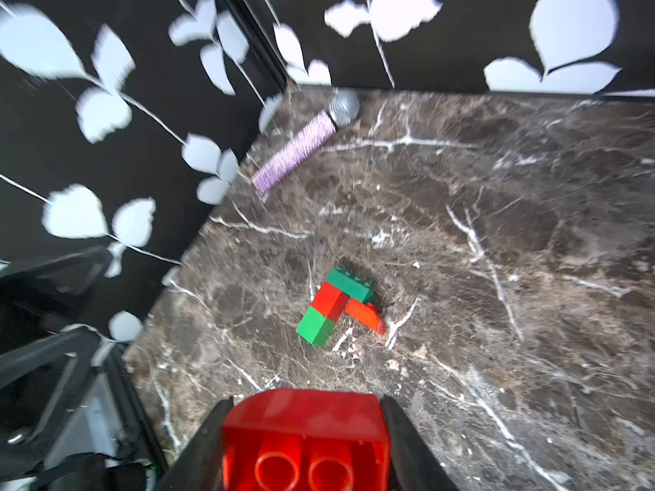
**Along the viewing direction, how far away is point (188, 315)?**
525mm

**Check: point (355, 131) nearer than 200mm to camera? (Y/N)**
N

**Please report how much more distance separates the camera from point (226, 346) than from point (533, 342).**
159mm

